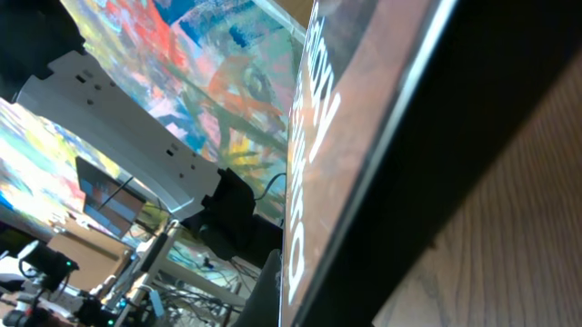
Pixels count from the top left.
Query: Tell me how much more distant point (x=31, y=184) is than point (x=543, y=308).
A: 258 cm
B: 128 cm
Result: A
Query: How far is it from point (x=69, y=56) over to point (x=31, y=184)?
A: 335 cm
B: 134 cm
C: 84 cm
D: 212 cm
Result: A
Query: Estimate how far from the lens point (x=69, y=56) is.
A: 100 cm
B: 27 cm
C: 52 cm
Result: B
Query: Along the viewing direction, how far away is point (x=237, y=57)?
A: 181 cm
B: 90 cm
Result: B
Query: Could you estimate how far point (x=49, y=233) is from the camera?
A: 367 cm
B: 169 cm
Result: A
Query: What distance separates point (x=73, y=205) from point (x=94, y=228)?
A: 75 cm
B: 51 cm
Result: B
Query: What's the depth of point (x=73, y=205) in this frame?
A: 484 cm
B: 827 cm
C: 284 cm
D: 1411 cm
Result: C
